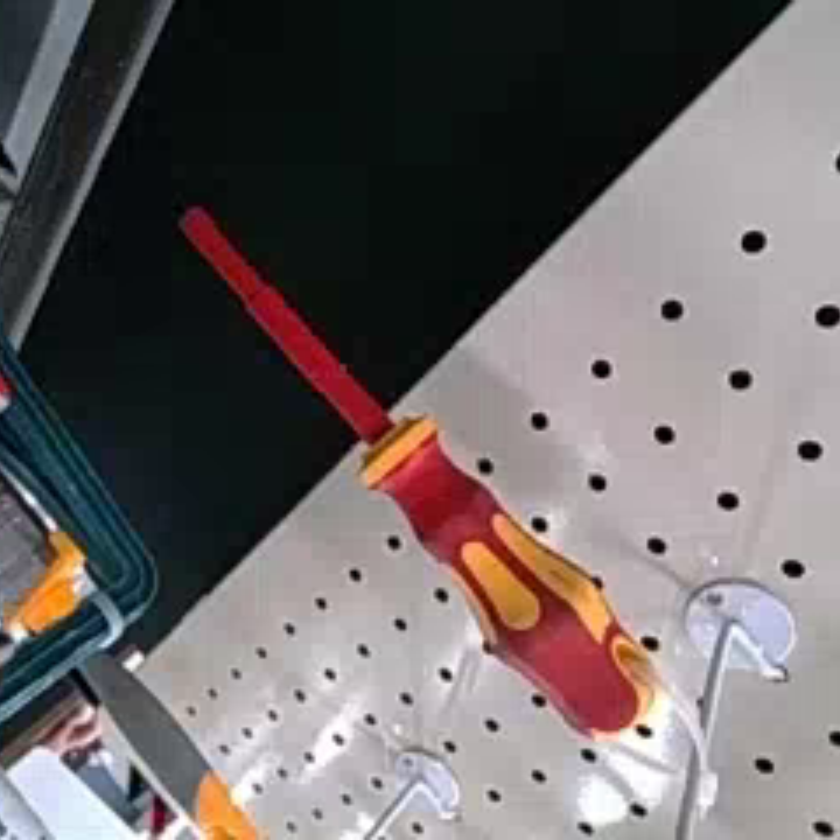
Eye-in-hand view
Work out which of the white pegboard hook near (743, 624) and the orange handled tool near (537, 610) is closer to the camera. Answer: the orange handled tool
